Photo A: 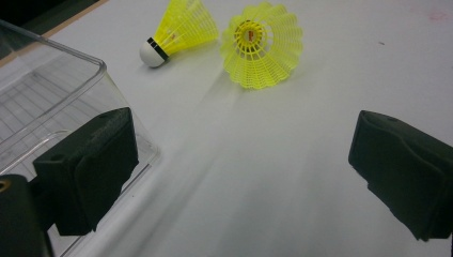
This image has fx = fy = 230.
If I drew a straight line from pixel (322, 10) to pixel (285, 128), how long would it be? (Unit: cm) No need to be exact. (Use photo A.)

Just about 18 cm.

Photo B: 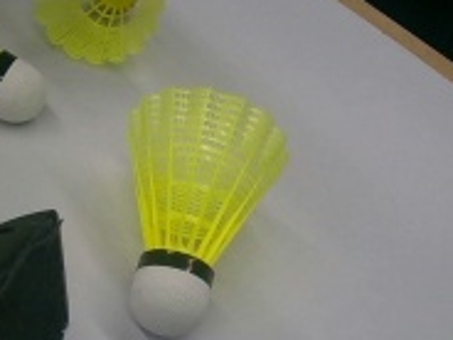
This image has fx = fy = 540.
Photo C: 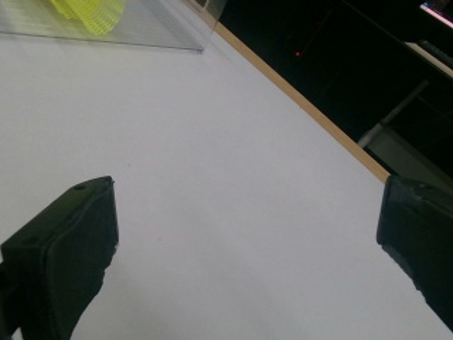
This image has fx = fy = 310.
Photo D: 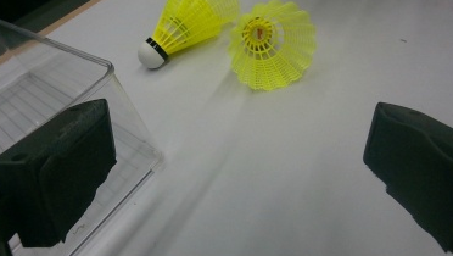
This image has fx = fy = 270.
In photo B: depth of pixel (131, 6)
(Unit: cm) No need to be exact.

Estimated at 28 cm.

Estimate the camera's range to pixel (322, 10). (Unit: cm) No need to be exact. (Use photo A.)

About 26 cm from the camera.

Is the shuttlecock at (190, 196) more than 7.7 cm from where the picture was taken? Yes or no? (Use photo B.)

yes

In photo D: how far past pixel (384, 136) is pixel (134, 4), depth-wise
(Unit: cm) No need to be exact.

The gap is 32 cm.

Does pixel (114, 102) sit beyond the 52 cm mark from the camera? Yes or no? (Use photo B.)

no

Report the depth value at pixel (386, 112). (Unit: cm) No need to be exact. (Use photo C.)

Depth: 153 cm.

